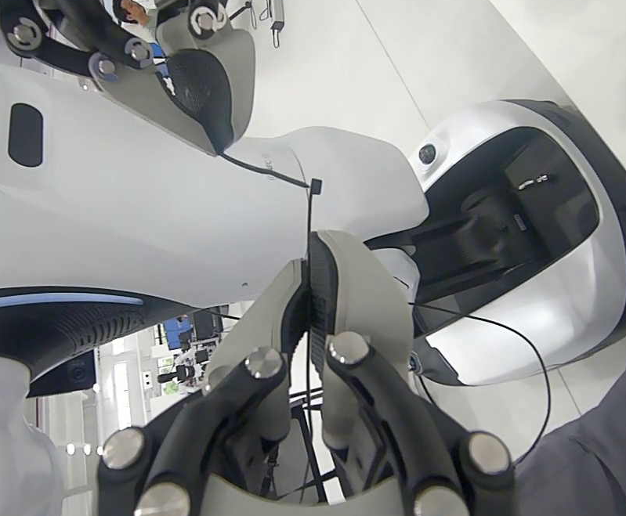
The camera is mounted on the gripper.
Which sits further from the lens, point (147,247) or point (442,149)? Farther: point (442,149)
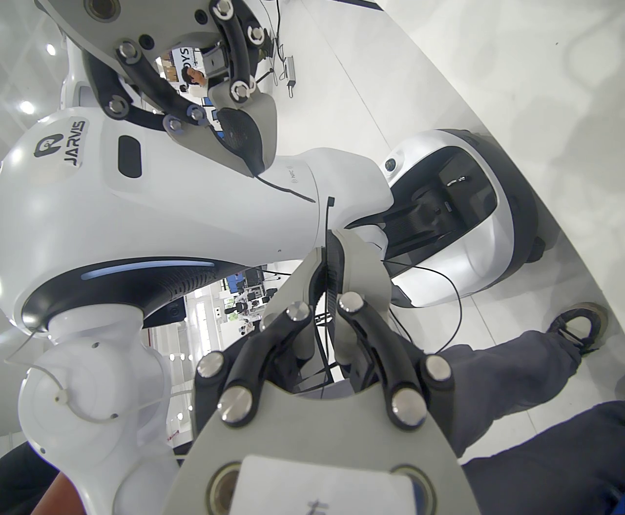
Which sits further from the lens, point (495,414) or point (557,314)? Farther: point (557,314)
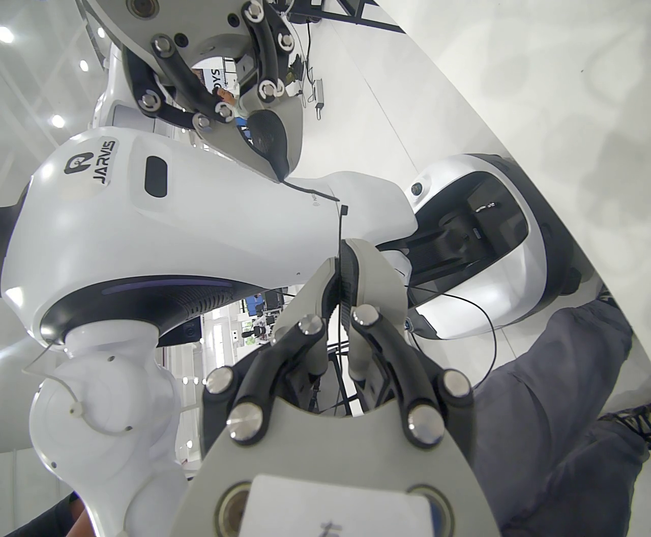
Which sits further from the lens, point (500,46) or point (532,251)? Farther: point (532,251)
